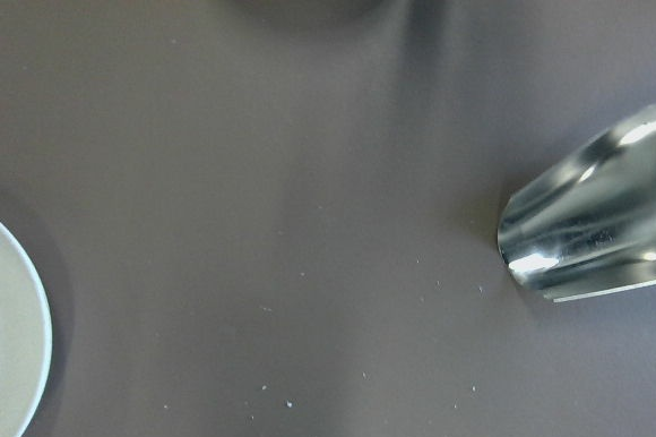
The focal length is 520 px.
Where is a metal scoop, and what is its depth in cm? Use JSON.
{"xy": [624, 215], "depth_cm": 30.8}
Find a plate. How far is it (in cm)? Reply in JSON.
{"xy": [26, 333], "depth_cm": 33.3}
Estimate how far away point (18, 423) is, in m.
0.330
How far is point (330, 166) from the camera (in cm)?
34.0
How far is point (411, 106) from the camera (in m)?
0.341
